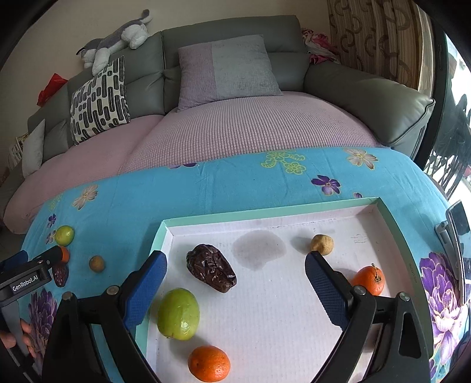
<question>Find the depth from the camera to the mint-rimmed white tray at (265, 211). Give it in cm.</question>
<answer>Depth: 20.3 cm.</answer>
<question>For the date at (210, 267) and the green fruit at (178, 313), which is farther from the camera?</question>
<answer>The farther one is the date.</answer>
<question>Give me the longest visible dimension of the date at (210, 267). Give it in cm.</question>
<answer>Roughly 5.4 cm.</answer>
